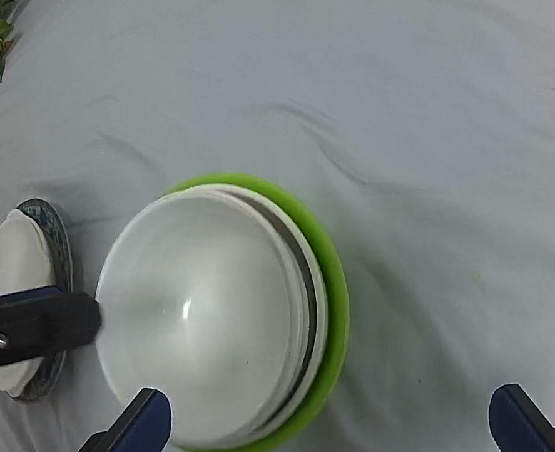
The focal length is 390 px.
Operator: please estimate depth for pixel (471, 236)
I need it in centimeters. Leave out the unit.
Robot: 19.5
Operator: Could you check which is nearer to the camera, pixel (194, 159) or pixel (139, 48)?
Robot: pixel (194, 159)
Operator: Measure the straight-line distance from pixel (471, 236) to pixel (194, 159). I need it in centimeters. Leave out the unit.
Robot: 19.9
